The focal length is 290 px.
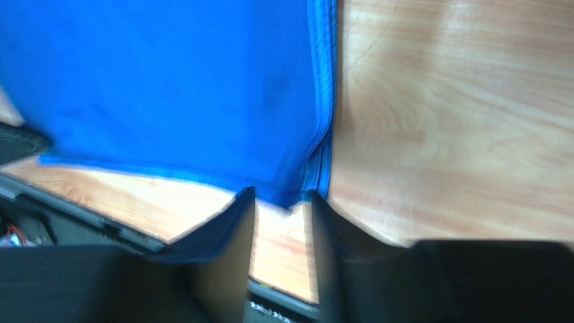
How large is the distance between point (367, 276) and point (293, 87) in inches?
4.42

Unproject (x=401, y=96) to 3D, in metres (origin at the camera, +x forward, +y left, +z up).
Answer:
(0.132, -0.052, 0.029)

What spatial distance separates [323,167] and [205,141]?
7.7cm

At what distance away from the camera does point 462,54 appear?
11.6 centimetres

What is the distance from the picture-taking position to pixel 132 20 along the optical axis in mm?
156

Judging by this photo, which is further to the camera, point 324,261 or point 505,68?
point 505,68

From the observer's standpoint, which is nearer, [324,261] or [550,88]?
[324,261]

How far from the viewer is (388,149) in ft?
0.486

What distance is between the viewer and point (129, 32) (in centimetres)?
16.1

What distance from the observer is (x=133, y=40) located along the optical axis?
16.3cm

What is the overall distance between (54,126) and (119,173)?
0.059 m

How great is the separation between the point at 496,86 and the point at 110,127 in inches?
9.14

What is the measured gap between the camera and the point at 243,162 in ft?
0.601

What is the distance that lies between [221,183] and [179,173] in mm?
35

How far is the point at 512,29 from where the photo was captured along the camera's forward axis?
0.106 metres

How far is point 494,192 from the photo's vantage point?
0.140 metres

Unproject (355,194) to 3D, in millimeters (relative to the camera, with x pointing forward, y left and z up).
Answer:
(170, -40, -19)

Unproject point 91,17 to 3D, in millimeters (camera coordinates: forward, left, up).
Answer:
(165, 113, 83)

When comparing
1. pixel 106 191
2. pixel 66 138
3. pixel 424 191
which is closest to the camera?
pixel 424 191

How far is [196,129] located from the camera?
7.15 inches

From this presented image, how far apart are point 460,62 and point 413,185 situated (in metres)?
0.064

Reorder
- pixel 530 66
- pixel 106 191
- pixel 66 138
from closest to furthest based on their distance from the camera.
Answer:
pixel 530 66
pixel 66 138
pixel 106 191

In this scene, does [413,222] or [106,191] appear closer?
[413,222]
